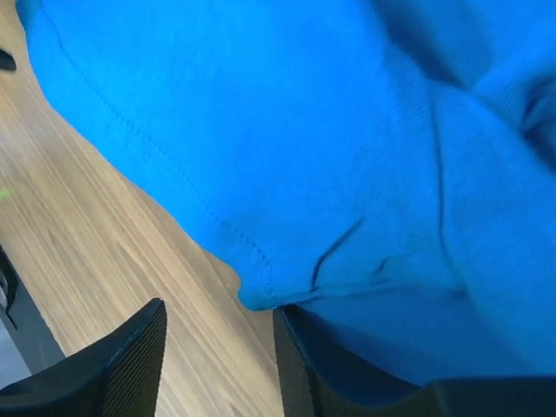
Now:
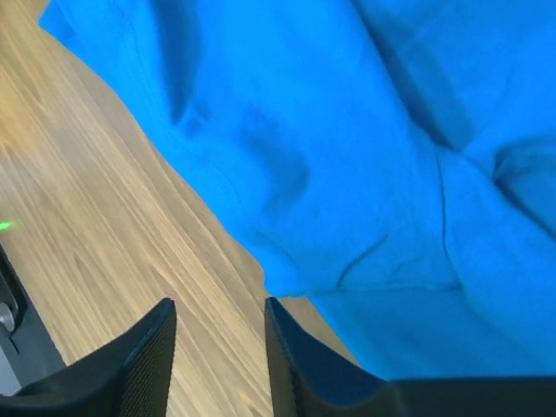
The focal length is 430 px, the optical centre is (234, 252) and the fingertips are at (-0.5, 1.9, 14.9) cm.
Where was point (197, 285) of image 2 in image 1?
[166, 268]
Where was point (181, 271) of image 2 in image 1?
[148, 250]
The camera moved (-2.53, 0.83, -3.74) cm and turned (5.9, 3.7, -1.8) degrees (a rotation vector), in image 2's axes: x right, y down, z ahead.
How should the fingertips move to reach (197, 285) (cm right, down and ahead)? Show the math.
Same point in image 1: (166, 268)
Lens distortion: small
Without the rotation = (166, 268) rotated by (-5.9, -3.7, 1.8) degrees = (135, 311)
Disparity in x = 135 - 197 = -62 px
Pixels from centre = 135 - 234 = -99 px
Depth = (focal length * move right - pixels from centre * move ahead) / disparity = (430 * (-2.53) - (-99) * (-3.74)) / (-62) = (-1087.9 - 370.26) / (-62) = -1458.16 / (-62) = 23.5 cm
Right of the camera = (x - centre x) * depth / focal length = (197 - 234) * 23.5 / 430 = -2.0 cm
Down from the camera = (y - centre y) * depth / focal length = (285 - 252) * 23.5 / 430 = 1.8 cm
From the fingertips = (right, down, depth) - fingertips = (-2.0, 1.8, 23.5) - (-0.5, 1.9, 14.9) = (-1.5, -0.1, 8.6) cm
Is that point where the fingertips would close? no
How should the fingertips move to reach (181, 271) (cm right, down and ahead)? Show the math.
Same point in image 1: (148, 250)
Lens distortion: small
Without the rotation = (148, 250) rotated by (-5.9, -3.7, 1.8) degrees = (118, 292)
Disparity in x = 118 - 181 = -63 px
Pixels from centre = 118 - 234 = -116 px
Depth = (focal length * move right - pixels from centre * move ahead) / disparity = (430 * (-2.53) - (-116) * (-3.74)) / (-63) = (-1087.9 - 433.84) / (-63) = -1521.74 / (-63) = 24.2 cm
Right of the camera = (x - centre x) * depth / focal length = (181 - 234) * 24.2 / 430 = -3.0 cm
Down from the camera = (y - centre y) * depth / focal length = (271 - 252) * 24.2 / 430 = 1.1 cm
From the fingertips = (right, down, depth) - fingertips = (-3.0, 1.1, 24.2) - (-0.5, 1.9, 14.9) = (-2.5, -0.8, 9.3) cm
Is that point where the fingertips would close? no
